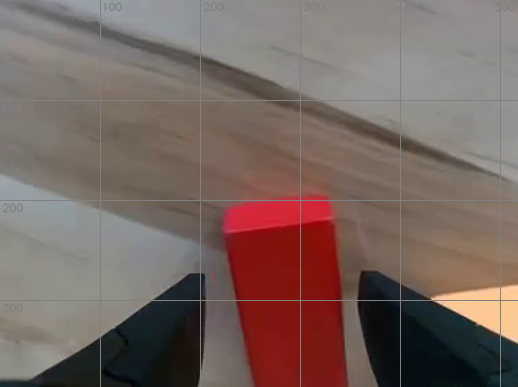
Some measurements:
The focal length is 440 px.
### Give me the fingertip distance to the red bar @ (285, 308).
~0.8 centimeters

